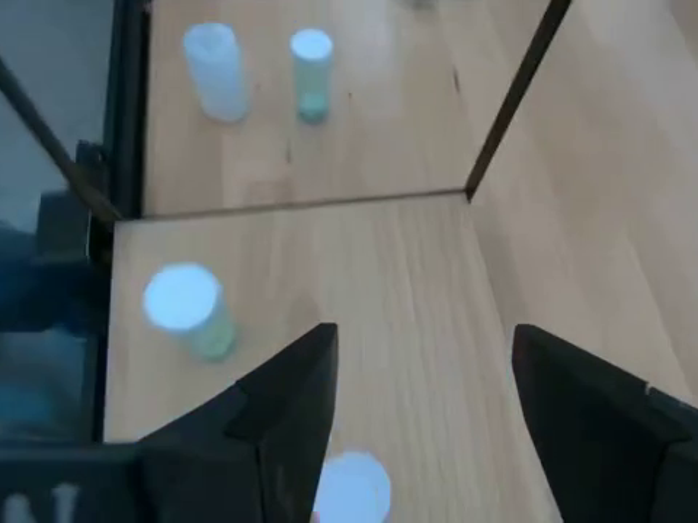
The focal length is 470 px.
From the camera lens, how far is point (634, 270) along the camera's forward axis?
0.314 m

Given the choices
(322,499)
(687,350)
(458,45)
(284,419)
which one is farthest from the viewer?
(458,45)

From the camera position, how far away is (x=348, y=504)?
15.4cm

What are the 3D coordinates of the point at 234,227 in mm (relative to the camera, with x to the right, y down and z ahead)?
(-62, -19, 265)

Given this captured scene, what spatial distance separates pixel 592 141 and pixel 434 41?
154 mm

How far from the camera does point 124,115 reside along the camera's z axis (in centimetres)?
34.3

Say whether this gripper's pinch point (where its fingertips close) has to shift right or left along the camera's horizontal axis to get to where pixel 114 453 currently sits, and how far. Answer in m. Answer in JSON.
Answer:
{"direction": "left", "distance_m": 0.037}

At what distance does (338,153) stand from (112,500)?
0.320 metres

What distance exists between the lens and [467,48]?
386 millimetres

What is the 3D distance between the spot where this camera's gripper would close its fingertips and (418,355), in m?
0.137

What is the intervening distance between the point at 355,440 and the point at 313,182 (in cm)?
17.9

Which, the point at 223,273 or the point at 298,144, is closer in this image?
the point at 223,273

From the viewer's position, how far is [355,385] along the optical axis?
23.4 centimetres

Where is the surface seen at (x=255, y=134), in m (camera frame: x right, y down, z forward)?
(-0.067, -0.092, 0.345)

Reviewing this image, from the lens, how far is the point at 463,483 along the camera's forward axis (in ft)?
0.716

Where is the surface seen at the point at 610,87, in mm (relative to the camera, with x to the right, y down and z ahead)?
(220, -147, 377)

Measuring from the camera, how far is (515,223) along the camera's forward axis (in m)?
0.325

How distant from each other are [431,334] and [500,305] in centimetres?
8.0

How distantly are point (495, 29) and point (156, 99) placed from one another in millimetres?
282

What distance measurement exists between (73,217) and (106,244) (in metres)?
0.020

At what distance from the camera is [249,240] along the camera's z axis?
0.262 meters

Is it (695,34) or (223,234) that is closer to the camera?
(223,234)

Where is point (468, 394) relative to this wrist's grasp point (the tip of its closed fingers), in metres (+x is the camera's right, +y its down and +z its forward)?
(0.041, 0.049, 0.126)

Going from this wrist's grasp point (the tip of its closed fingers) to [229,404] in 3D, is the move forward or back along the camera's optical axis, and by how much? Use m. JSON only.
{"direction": "back", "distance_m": 0.040}

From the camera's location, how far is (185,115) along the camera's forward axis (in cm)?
34.9

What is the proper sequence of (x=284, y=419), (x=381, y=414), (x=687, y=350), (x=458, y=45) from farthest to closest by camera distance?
1. (x=458, y=45)
2. (x=687, y=350)
3. (x=381, y=414)
4. (x=284, y=419)

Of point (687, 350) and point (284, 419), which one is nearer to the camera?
point (284, 419)
